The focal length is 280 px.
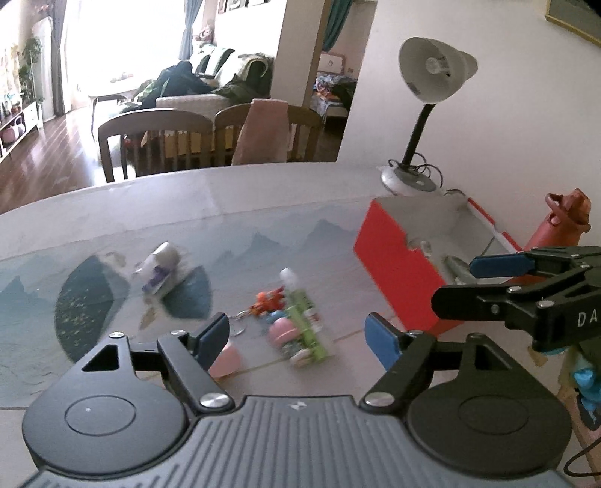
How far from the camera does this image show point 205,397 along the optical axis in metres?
0.061

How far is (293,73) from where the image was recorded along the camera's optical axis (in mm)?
1692

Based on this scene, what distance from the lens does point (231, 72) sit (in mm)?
1740

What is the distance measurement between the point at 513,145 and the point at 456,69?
40.9cm

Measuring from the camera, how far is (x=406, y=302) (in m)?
0.373

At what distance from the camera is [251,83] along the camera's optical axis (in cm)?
169.1

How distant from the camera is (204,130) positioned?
2.882 feet

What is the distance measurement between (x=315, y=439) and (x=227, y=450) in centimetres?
1.8

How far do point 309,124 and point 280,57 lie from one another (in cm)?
100.2

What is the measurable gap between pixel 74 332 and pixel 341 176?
0.642m

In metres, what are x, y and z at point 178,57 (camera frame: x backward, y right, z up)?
(-2.341, -1.351, 2.186)

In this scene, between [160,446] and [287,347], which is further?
[287,347]

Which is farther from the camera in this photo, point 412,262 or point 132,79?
point 132,79

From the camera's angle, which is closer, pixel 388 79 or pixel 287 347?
pixel 287 347

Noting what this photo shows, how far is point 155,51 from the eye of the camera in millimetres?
2031

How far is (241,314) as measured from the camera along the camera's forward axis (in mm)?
356

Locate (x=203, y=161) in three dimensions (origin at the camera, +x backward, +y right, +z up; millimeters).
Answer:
(-929, -346, 329)

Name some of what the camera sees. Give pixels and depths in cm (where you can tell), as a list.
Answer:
- white desk lamp (432, 94): 43.9 cm
- clear bottle (160, 268)
- green tube (302, 322): 34.4 cm
- red cardboard box (398, 259): 37.6 cm
- orange-red jug (560, 222)
- pink heart-shaped case (225, 360): 26.8 cm
